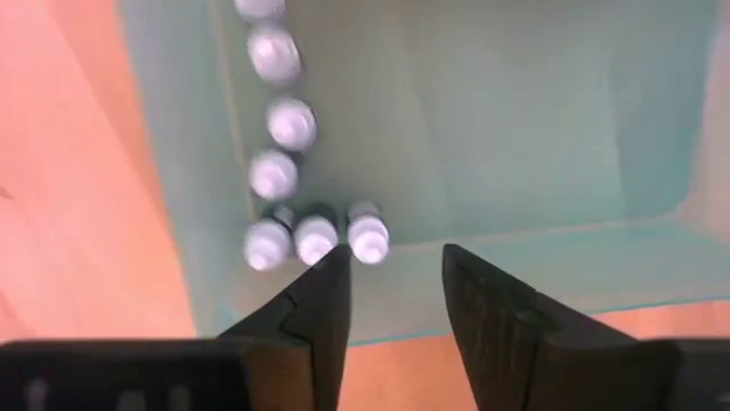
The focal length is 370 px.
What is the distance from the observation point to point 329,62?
170 mm

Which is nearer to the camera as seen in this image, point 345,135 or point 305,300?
point 305,300

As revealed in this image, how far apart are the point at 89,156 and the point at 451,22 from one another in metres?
0.18

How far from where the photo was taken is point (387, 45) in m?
0.17

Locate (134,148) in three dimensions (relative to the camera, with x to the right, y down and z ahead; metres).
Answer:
(-0.109, -0.027, 0.175)

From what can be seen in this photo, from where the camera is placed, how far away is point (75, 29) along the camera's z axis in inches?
6.27

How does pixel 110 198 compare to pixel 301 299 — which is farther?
pixel 110 198

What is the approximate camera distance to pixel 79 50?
162 mm

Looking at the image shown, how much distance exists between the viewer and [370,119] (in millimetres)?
179

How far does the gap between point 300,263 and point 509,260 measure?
0.11m

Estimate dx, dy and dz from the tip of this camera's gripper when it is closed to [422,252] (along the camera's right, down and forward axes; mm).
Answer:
(19, 6, 90)

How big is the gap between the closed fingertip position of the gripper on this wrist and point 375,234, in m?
0.05

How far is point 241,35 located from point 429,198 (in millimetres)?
115

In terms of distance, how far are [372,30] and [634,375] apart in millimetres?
161

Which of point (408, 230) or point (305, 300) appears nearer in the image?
point (305, 300)

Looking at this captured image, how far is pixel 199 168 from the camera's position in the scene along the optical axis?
7.06 inches

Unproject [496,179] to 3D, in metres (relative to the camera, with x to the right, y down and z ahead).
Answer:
(0.066, -0.013, 0.191)

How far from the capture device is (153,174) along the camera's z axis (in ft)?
0.59

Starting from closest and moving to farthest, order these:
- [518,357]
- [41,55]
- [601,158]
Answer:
[518,357] → [41,55] → [601,158]

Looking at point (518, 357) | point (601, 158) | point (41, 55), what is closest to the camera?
point (518, 357)

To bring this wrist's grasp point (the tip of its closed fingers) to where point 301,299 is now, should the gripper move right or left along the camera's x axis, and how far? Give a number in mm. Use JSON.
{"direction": "left", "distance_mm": 23}

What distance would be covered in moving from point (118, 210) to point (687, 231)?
300 mm

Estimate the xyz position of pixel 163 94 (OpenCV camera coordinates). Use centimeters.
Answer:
(-9.2, -5.1, 16.9)

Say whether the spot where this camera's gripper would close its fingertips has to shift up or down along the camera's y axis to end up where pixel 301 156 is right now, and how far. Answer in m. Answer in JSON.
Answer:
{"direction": "up", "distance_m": 0.042}

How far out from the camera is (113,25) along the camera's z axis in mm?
160

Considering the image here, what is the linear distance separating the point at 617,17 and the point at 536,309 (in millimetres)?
171

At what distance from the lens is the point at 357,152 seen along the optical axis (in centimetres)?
18.2
